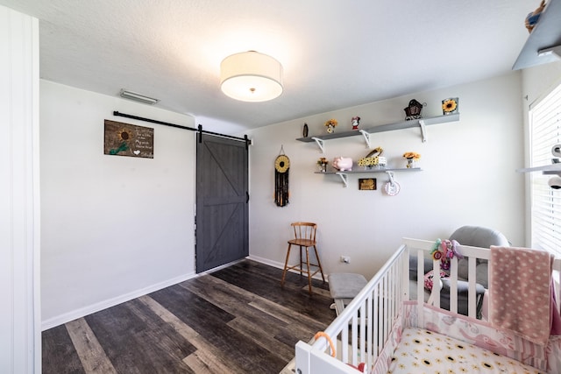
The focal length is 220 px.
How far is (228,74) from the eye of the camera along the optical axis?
1.47 meters

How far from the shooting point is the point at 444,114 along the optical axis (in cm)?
210

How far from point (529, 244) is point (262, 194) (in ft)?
10.6

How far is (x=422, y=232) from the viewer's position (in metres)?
2.42

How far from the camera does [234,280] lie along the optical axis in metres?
3.16

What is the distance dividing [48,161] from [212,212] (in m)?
1.94

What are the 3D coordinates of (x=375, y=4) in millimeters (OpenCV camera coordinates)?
(533, -1022, 1226)

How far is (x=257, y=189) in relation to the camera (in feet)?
13.3

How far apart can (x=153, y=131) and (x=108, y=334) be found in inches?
88.3

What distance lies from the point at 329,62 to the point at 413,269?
204 cm

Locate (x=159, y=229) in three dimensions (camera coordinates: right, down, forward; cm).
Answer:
(-162, 56, 293)

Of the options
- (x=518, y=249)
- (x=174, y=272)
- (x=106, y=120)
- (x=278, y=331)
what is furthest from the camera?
(x=174, y=272)

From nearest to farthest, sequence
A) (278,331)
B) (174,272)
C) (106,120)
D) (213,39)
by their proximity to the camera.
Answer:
1. (213,39)
2. (278,331)
3. (106,120)
4. (174,272)

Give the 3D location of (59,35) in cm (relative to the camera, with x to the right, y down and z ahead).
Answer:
(-150, -103, 149)

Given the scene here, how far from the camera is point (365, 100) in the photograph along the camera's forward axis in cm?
267

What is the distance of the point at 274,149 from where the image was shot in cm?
376

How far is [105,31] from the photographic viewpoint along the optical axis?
1442 mm

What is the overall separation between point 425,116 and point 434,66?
615 mm

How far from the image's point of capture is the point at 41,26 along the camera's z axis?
1.40m

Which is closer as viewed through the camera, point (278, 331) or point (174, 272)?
point (278, 331)

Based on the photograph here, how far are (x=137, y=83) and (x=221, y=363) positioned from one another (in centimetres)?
264

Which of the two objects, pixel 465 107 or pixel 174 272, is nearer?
pixel 465 107

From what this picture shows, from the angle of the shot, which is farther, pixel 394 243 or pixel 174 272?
pixel 174 272
